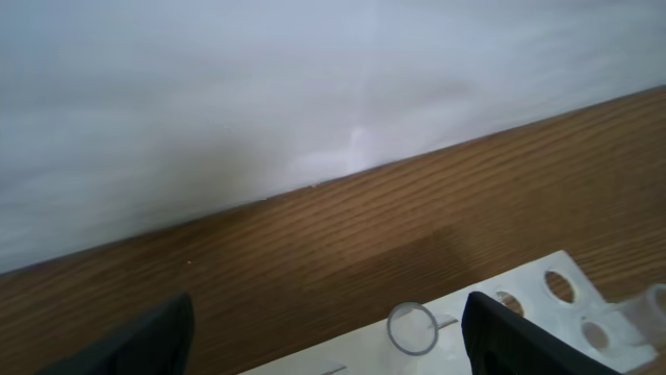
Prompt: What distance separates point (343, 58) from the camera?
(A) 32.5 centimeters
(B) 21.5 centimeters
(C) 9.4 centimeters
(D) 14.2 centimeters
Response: B

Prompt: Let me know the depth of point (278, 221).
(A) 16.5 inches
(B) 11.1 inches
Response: B

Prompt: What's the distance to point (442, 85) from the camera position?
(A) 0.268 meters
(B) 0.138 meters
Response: A

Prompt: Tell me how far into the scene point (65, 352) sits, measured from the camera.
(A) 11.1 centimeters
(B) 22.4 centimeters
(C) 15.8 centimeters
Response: B

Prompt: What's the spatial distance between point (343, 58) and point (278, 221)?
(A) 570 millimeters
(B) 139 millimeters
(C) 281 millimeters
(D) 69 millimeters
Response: B

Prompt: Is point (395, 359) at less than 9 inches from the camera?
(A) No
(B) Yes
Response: B

